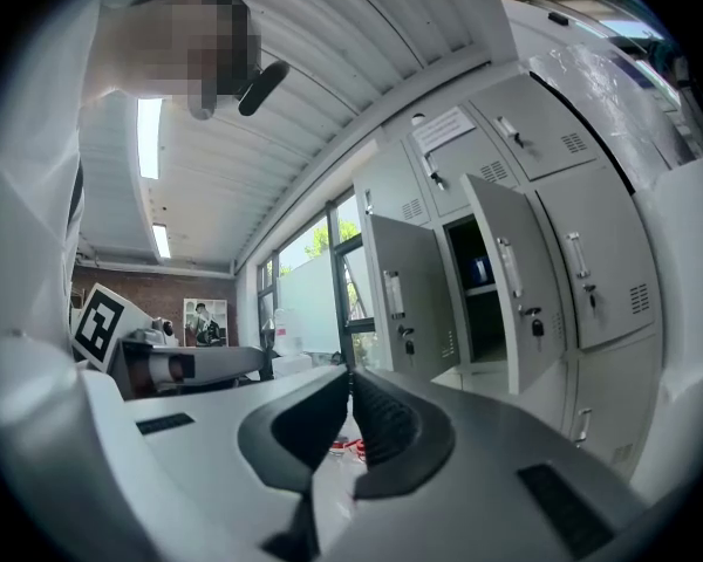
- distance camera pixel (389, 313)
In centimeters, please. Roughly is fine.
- 36 cm, roughly.
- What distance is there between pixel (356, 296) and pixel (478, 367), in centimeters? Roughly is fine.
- I get 152 cm.
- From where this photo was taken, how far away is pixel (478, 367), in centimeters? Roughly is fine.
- It's about 40 cm away.
